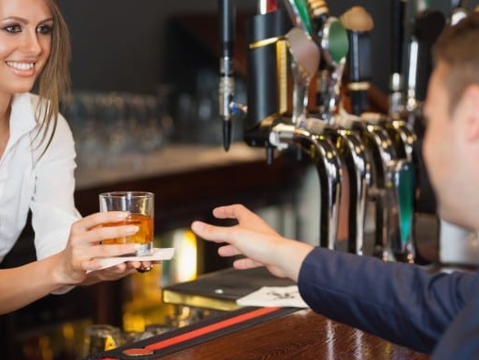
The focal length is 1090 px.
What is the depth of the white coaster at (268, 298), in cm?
227.0
